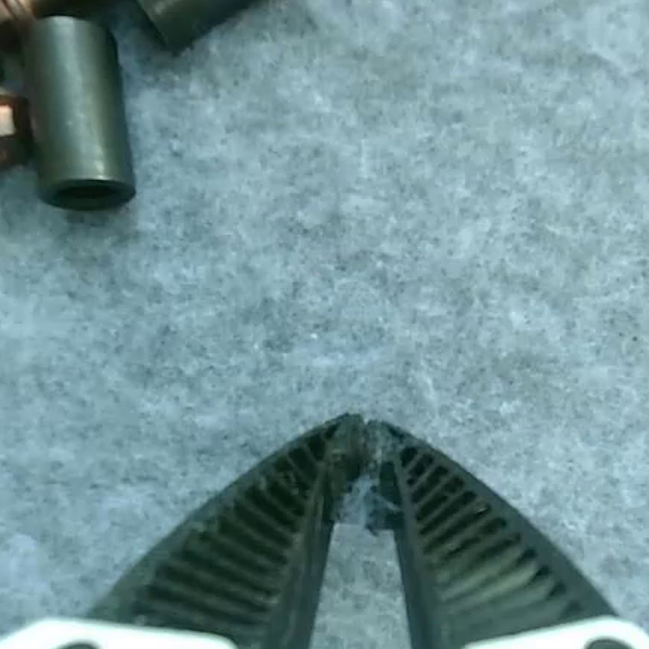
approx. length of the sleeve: 3.8 cm
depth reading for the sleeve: 13.2 cm
